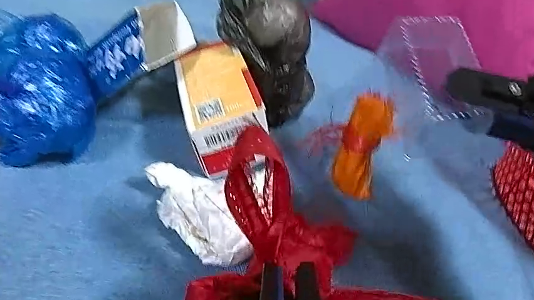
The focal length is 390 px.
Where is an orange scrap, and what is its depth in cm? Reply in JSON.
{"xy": [361, 143], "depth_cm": 23.6}
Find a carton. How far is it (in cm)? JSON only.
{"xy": [220, 109], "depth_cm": 21.6}
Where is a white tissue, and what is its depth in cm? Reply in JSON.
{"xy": [202, 212], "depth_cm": 19.2}
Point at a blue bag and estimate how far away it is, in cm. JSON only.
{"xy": [42, 96], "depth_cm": 18.3}
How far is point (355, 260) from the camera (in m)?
0.234
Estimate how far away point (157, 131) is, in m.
0.262
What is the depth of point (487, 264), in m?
0.287
